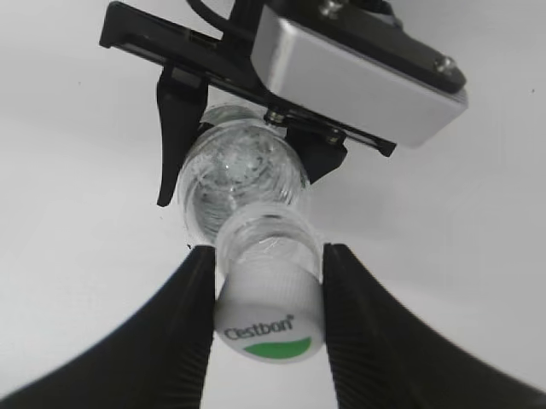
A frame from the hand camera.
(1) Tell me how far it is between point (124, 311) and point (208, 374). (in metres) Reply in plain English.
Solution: The vector from point (124, 311) to point (208, 374) has a length of 0.079 m.
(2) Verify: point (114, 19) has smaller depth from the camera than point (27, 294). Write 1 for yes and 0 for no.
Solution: 1
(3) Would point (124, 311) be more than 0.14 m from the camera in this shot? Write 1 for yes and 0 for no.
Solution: 1
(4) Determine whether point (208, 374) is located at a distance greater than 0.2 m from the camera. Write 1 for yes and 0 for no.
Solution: 1
